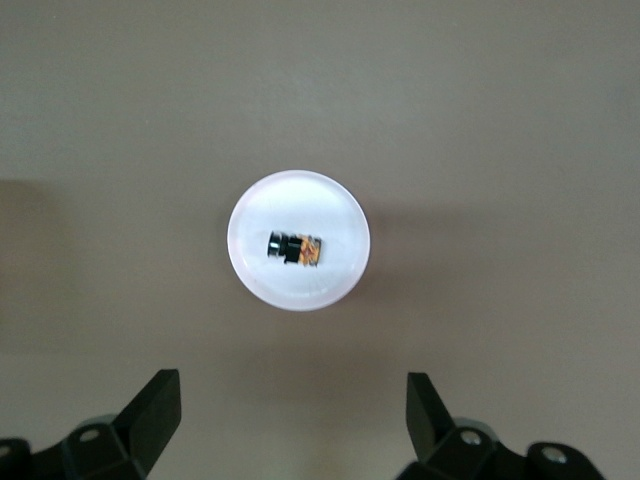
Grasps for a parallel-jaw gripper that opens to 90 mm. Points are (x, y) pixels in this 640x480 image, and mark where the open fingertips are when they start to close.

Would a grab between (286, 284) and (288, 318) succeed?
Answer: Yes

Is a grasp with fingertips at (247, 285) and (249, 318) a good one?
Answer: No

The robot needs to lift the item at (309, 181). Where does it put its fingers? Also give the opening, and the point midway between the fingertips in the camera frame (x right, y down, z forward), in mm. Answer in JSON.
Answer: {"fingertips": [[227, 257], [246, 250]], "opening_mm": 28, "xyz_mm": [-114, 17, 515]}

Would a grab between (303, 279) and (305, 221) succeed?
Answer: Yes

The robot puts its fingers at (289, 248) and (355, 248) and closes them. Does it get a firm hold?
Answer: No

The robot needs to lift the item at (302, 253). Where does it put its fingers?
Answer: [[290, 267], [299, 226]]

